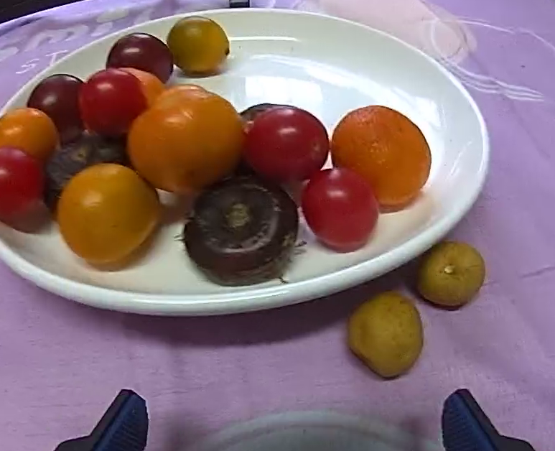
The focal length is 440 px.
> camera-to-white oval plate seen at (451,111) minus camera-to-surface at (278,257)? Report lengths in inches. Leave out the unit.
2.7
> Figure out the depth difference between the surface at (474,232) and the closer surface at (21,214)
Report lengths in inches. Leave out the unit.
1.3
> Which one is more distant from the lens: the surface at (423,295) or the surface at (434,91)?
surface at (434,91)
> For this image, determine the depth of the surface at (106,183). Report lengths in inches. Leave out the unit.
5.8
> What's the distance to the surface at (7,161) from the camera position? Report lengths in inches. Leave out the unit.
6.0
